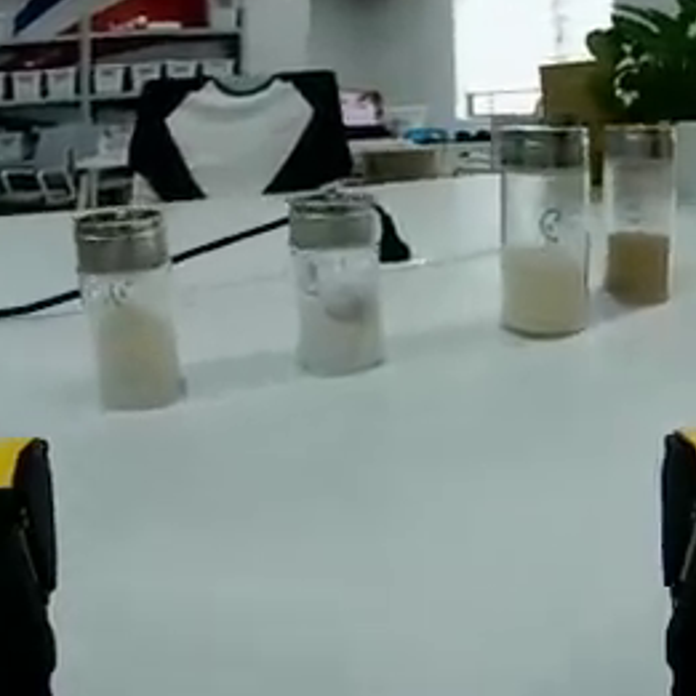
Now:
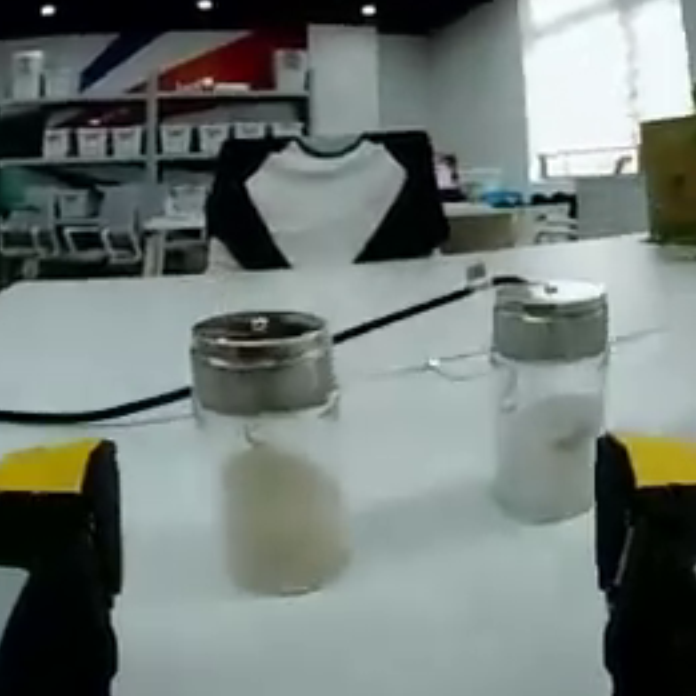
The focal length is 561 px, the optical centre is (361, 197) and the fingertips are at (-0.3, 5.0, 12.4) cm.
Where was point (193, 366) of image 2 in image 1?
[76, 248]
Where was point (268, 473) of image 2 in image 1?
[126, 322]
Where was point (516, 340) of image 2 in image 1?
[305, 235]
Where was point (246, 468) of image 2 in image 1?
[112, 318]
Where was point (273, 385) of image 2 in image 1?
[131, 252]
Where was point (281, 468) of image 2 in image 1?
[133, 313]
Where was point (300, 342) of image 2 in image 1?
[149, 222]
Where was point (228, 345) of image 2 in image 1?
[98, 226]
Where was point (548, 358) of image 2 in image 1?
[332, 251]
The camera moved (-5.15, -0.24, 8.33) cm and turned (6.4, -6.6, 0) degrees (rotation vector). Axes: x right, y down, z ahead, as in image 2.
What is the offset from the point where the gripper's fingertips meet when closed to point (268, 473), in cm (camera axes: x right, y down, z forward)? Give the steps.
Match in image 1: (126, 322)
Lens distortion: too large to triangulate
Depth by eye ≈ 14.8 cm
Right of the camera ≈ -2.7 cm
Down from the camera ≈ 8.1 cm
From the fingertips = (right, down, depth) − fingertips = (-2.7, 8.1, 14.8) − (-0.3, 5.0, 12.4) = (-2.4, 3.1, 2.4) cm
Would the fingertips close on that exact spot? no
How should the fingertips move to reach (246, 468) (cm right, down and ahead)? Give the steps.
Match in image 1: (112, 318)
Lens distortion: too large to triangulate
Depth by eye ≈ 14.8 cm
Right of the camera ≈ -3.4 cm
Down from the camera ≈ 7.9 cm
From the fingertips = (right, down, depth) − fingertips = (-3.4, 7.9, 14.8) − (-0.3, 5.0, 12.4) = (-3.1, 2.9, 2.4) cm
Would the fingertips close on that exact spot? no
